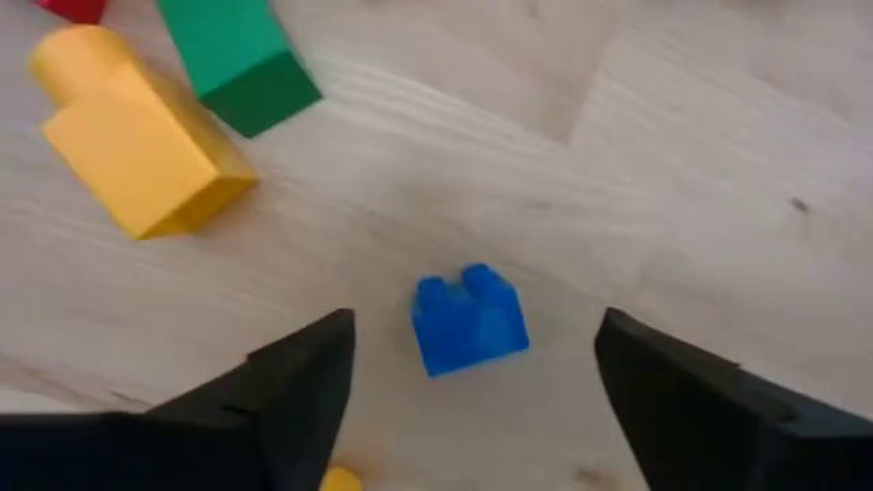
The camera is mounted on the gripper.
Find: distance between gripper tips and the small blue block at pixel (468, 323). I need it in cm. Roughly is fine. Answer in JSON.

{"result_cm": 2}

